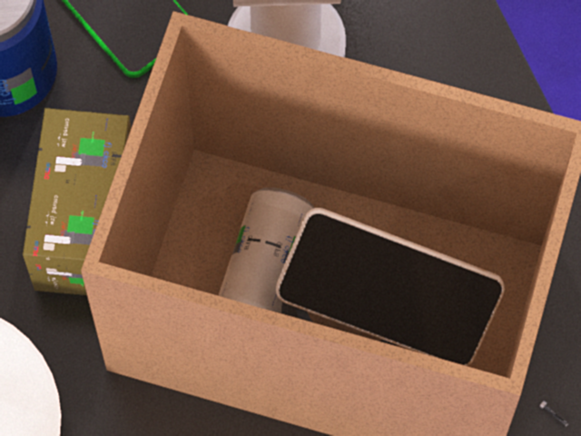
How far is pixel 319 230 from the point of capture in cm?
151.6

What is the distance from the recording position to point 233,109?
62.59 inches

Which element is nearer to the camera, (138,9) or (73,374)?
(73,374)

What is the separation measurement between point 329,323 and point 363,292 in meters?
0.108

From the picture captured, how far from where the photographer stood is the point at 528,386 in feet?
5.309

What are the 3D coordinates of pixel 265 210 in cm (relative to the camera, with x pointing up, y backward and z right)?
(0.6, -161.2, -1.9)

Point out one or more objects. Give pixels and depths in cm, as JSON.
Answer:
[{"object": "phone", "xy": [389, 287], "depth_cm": 152.9}]

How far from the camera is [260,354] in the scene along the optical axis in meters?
1.471

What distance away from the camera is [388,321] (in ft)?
5.042

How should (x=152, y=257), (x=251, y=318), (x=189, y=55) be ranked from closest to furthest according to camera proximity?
1. (x=251, y=318)
2. (x=189, y=55)
3. (x=152, y=257)

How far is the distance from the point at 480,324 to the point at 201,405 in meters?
0.226

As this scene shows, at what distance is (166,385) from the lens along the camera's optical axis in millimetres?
1613

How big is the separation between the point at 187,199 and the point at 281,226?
3.95 inches

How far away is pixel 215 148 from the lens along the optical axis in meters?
1.670

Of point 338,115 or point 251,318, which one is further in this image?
point 338,115

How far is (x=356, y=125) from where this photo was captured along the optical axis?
1.552 meters

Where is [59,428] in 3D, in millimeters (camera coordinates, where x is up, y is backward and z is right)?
(-153, -1562, -169)

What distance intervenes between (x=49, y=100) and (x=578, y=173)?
1.542 ft
